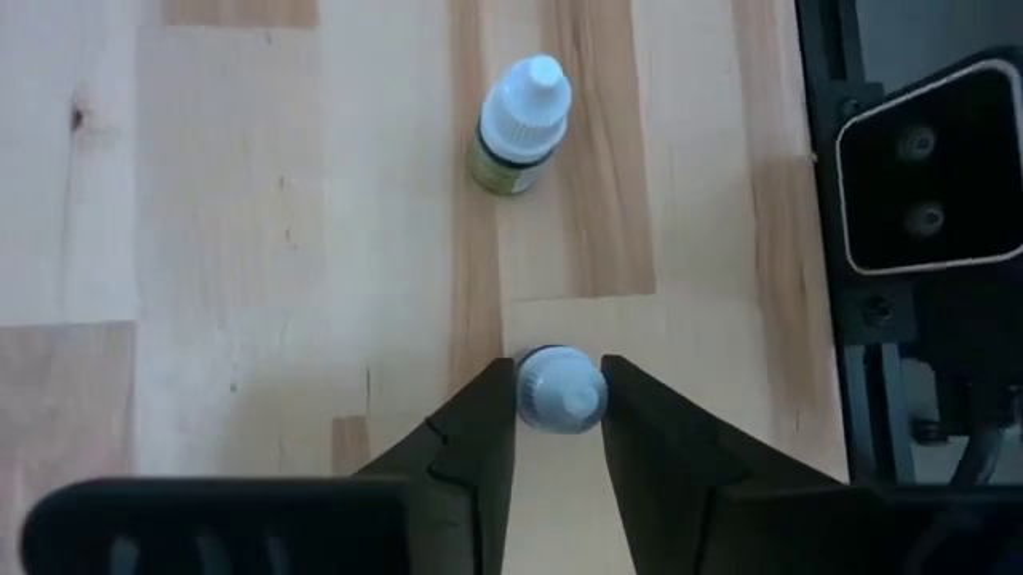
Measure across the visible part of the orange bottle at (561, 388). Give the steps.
True size ~ 1.7 cm
Edge pixels: (561, 345), (561, 433)
Size in pixels = 433 - 345 = 88 px
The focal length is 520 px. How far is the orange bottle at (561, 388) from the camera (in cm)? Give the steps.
Depth = focal length * true size / size in pixels = 520 * 1.7 / 88 = 10.0 cm
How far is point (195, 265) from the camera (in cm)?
12.5
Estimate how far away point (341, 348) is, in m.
0.13
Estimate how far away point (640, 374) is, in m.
0.09
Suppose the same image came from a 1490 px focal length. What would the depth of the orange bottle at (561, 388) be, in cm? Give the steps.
Depth = focal length * true size / size in pixels = 1490 * 1.7 / 88 = 28.8 cm
